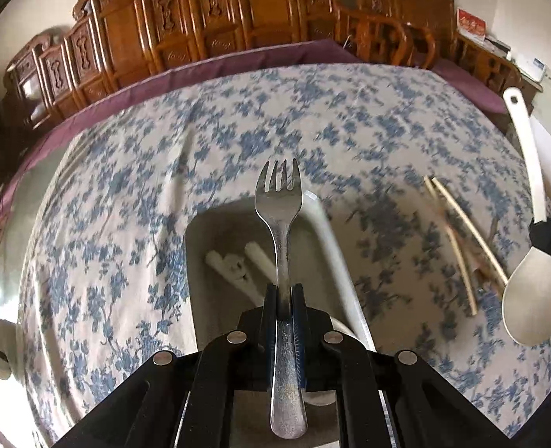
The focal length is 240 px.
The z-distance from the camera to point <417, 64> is 621 mm.
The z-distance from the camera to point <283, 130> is 348 mm.
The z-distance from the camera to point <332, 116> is 364 mm.
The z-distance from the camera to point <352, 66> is 489 mm.
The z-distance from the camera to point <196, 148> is 344 mm.
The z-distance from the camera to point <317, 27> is 861 mm.
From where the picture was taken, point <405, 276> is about 217 mm away.
